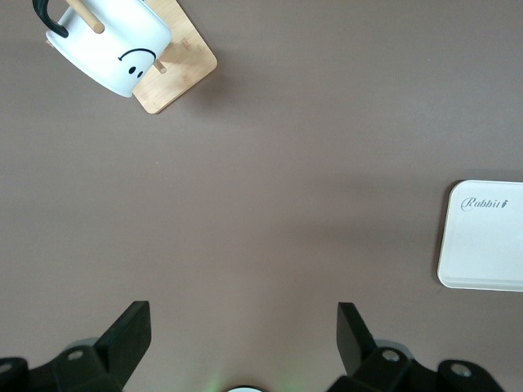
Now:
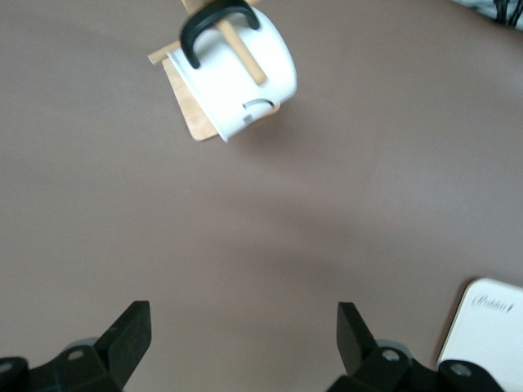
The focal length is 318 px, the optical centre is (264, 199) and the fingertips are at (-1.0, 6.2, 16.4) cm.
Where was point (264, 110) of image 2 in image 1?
[146, 59]
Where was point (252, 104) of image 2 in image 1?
[127, 55]
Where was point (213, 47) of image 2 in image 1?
[73, 14]
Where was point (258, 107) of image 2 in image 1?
[137, 57]
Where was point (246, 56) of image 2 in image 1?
[81, 9]
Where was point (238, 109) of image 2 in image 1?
[115, 63]
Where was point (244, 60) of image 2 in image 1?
[80, 13]
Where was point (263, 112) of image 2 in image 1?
[147, 61]
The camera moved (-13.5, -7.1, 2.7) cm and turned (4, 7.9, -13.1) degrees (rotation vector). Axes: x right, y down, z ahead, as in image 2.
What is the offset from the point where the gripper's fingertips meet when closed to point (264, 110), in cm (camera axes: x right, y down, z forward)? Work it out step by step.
Same point in image 1: (146, 59)
Lens distortion: small
Corrected for the turn = (146, 59) rotated by (-4, -7.9, 13.1) degrees = (132, 49)
Shift in x = 132 - 264 = -132 px
Pixels from centre = 132 - 264 = -132 px
Depth = (focal length * move right - pixels from centre * move ahead) / shift = (318 * (-13.5) - (-132) * 2.7) / (-132) = (-4293 - (-356.4)) / (-132) = -3936.6 / (-132) = 29.8 cm
Right of the camera = (x - centre x) * depth / focal length = (264 - 264) * 29.8 / 318 = 0.0 cm
Down from the camera = (y - centre y) * depth / focal length = (110 - 199) * 29.8 / 318 = -8.3 cm
From the fingertips = (right, down, depth) - fingertips = (0.0, -8.3, 29.8) - (-1.0, 6.2, 16.4) = (1.0, -14.5, 13.4) cm
Between the fingers? no
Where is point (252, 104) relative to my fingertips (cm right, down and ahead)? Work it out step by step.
Same point in image 1: (127, 55)
Lens distortion: small
Corrected for the turn = (127, 55) rotated by (-4, -7.9, 13.1) degrees = (114, 40)
Shift in x = 114 - 252 = -138 px
Pixels from centre = 114 - 264 = -150 px
Depth = (focal length * move right - pixels from centre * move ahead) / shift = (318 * (-13.5) - (-150) * 2.7) / (-138) = (-4293 - (-405)) / (-138) = -3888 / (-138) = 28.2 cm
Right of the camera = (x - centre x) * depth / focal length = (252 - 264) * 28.2 / 318 = -1.1 cm
Down from the camera = (y - centre y) * depth / focal length = (104 - 199) * 28.2 / 318 = -8.4 cm
From the fingertips = (right, down, depth) - fingertips = (-1.1, -8.4, 28.2) - (-1.0, 6.2, 16.4) = (-0.1, -14.6, 11.8) cm
Between the fingers? no
